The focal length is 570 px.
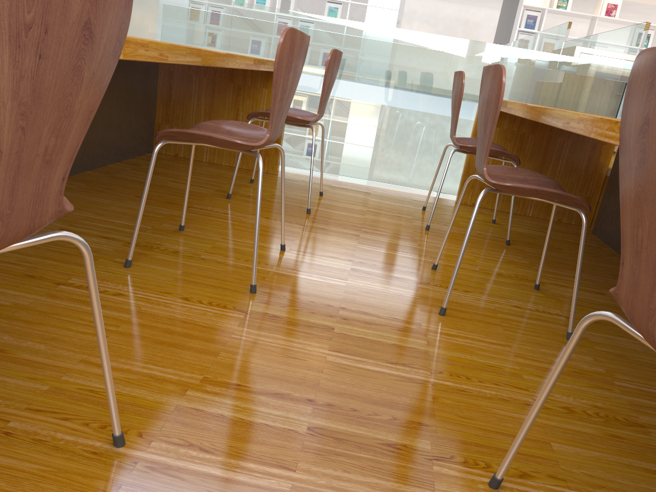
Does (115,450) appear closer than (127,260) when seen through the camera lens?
Yes

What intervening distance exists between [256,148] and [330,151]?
1.75 metres

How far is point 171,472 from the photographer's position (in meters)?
0.85

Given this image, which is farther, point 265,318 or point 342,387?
point 265,318

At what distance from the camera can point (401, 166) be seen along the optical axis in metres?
3.28

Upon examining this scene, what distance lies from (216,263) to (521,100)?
2.18 m

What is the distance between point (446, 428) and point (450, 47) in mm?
7155

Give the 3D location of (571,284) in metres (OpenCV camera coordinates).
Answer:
(0.90, 0.14, 2.10)

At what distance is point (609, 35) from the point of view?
3.51 m

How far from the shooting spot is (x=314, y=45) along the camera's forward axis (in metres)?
3.11

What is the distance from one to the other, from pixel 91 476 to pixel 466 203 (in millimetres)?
2752

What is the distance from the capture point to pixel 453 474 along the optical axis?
955mm

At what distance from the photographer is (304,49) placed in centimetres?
158

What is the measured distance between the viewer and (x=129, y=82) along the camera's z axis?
280cm

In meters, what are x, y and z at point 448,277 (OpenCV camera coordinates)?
(0.41, 0.11, 1.95)

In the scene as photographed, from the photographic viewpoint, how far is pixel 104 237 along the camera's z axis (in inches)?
70.0

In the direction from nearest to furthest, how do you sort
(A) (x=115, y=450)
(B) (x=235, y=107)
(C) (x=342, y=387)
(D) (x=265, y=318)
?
1. (A) (x=115, y=450)
2. (C) (x=342, y=387)
3. (D) (x=265, y=318)
4. (B) (x=235, y=107)

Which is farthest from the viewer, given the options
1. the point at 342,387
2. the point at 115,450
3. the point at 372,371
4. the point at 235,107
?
the point at 235,107

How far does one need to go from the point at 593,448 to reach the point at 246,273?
39.4 inches

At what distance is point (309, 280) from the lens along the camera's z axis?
5.60ft

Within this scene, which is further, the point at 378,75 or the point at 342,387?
the point at 378,75

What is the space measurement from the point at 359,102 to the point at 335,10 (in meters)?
6.00

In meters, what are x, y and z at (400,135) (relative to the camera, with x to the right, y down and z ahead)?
(0.41, -0.63, 3.23)
